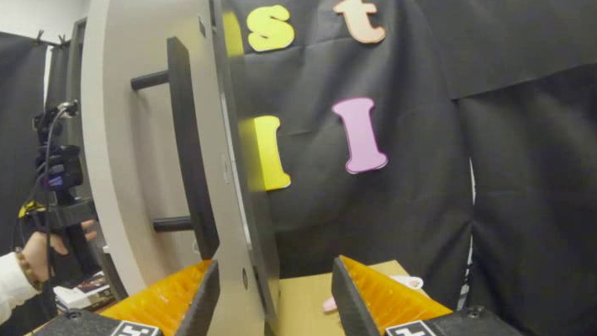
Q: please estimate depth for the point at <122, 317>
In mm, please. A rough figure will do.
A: 72
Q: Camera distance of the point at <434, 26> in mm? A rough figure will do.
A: 888
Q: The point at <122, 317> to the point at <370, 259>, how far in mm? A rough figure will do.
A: 1118
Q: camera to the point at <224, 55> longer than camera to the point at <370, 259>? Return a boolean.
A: false
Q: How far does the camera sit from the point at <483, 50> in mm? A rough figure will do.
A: 710
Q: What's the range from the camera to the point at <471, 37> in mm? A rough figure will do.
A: 735
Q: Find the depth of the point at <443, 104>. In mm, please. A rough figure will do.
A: 960
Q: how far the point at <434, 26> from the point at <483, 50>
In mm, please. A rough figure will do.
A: 283
